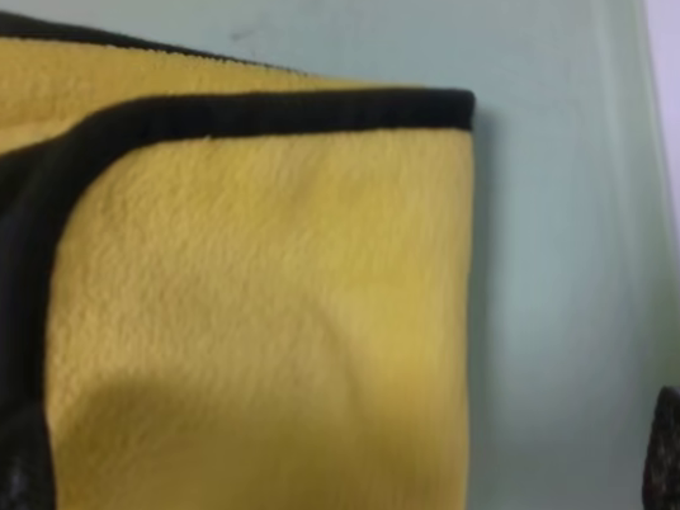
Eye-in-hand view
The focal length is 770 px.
distant one of the spot at (x=582, y=151), the spot at (x=345, y=227) = the spot at (x=582, y=151)
the spot at (x=344, y=102) camera depth = 194 mm
distance from camera to the spot at (x=563, y=207) = 237 mm
the spot at (x=437, y=100) depth (from camera) = 201 mm
the spot at (x=369, y=311) camera distance = 189 mm
measured distance the spot at (x=345, y=227) to the spot at (x=483, y=105) = 67 mm
the spot at (x=483, y=105) depth value = 229 mm
